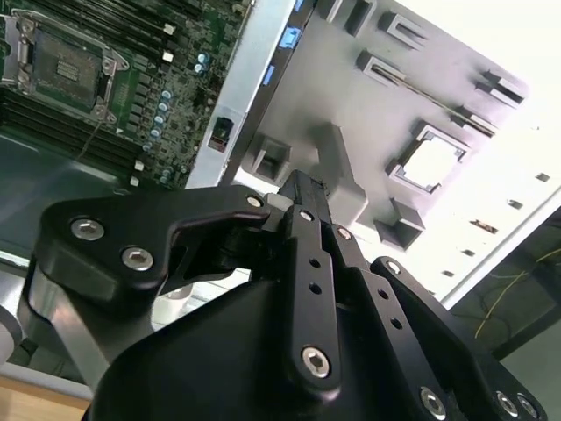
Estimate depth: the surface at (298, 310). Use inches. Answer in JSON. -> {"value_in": 2.9}
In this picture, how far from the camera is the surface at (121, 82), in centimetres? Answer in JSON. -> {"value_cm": 32.4}
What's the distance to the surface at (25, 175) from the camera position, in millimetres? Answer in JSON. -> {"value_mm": 322}
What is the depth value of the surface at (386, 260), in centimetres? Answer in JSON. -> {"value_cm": 11.9}
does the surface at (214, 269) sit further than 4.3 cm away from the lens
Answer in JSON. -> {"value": true}
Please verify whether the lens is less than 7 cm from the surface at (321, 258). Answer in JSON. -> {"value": false}
